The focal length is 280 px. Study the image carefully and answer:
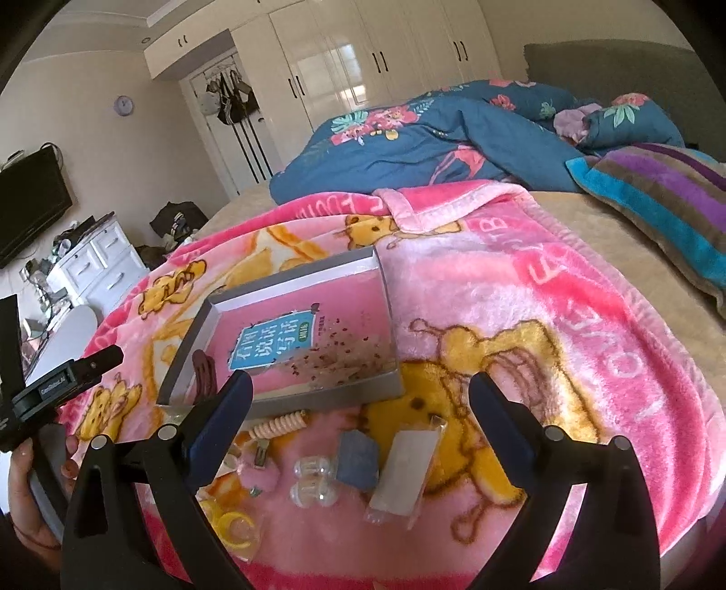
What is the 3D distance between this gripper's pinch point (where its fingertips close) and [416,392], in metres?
0.133

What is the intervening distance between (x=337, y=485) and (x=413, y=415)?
0.293ft

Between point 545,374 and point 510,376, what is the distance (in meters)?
0.033

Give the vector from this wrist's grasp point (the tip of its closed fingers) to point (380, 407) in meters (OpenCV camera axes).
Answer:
(0.017, 0.064, 0.113)

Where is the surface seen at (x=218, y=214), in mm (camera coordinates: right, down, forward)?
(-733, -431, 1257)

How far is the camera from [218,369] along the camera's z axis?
0.339 metres

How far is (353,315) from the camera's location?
347mm

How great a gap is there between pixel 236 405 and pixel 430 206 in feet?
1.532

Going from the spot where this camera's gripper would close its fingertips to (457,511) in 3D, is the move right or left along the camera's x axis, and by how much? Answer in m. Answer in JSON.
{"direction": "right", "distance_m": 0.067}

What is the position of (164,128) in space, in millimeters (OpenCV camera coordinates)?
(-2028, -1746, 1924)

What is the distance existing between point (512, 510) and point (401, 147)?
0.618 meters

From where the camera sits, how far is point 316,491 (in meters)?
0.166

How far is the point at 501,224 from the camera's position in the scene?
0.407 meters

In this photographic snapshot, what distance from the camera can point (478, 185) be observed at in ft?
1.499

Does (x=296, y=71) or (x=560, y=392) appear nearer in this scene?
(x=560, y=392)

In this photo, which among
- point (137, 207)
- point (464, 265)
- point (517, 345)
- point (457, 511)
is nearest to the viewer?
point (457, 511)

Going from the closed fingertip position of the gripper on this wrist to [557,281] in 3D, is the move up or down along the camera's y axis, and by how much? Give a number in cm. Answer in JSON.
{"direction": "up", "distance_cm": 5.6}

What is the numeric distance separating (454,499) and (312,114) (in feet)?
9.112

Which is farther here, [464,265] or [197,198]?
[197,198]

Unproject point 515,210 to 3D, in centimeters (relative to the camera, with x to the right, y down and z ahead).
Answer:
(27.9, -15.8, 42.9)

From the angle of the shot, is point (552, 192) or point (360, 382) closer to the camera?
point (360, 382)

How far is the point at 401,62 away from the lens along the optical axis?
6.027 feet

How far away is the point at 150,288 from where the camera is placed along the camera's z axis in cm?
60.5

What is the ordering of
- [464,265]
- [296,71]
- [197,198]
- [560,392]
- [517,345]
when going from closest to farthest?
[560,392] → [517,345] → [464,265] → [296,71] → [197,198]

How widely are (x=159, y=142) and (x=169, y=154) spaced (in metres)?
0.174

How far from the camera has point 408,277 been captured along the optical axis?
0.358m

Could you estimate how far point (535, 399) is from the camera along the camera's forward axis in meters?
0.185
